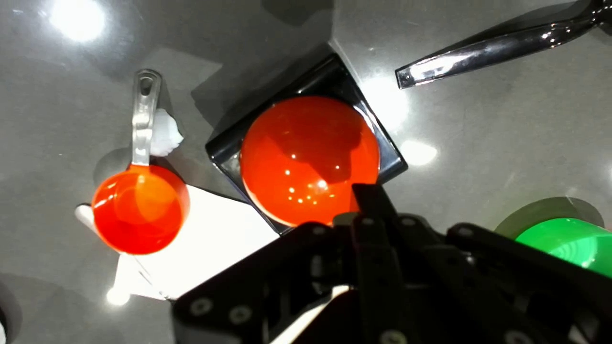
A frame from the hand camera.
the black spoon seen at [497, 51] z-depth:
0.268 meters.
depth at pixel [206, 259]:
0.362 meters.
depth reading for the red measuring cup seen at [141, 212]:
0.327 meters.
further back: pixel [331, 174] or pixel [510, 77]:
Pixel [510, 77].
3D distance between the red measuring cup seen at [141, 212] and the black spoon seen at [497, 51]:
0.332 meters.
